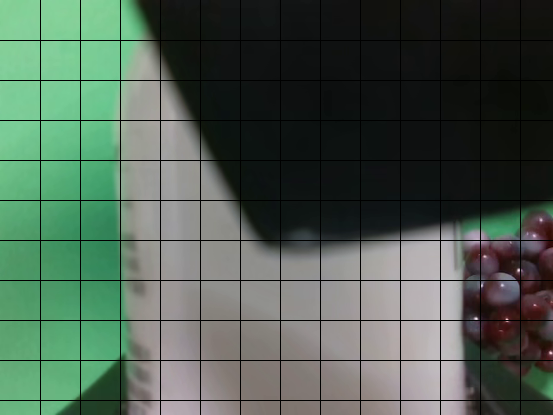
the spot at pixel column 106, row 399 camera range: 10.9 centimeters.
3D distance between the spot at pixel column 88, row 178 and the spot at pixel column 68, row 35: 10.0 centimeters.
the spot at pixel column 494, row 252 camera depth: 30.8 centimeters.
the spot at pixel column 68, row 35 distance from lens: 34.8 centimeters.
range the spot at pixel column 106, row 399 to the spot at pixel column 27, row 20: 31.7 centimeters.
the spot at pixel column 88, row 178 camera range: 32.7 centimeters.
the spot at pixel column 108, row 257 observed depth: 31.7 centimeters.
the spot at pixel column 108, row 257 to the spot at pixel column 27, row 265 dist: 4.7 centimeters.
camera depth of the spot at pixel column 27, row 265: 31.1 centimeters.
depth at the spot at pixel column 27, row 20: 34.7 centimeters.
